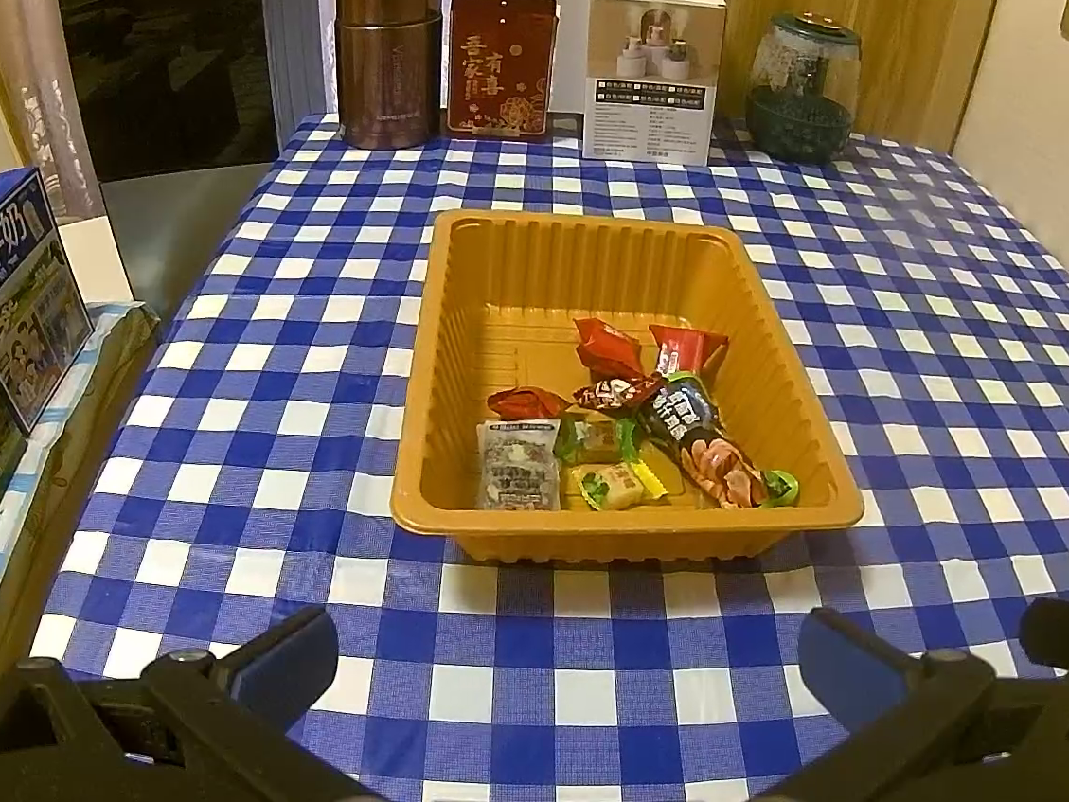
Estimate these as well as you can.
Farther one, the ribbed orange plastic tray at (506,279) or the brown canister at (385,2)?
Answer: Probably the brown canister.
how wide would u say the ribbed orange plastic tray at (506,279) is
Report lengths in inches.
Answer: 8.4 in or so.
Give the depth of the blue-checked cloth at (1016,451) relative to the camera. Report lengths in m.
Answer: Roughly 0.428 m.
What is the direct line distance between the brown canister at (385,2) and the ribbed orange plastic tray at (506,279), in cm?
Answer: ~35.4 cm
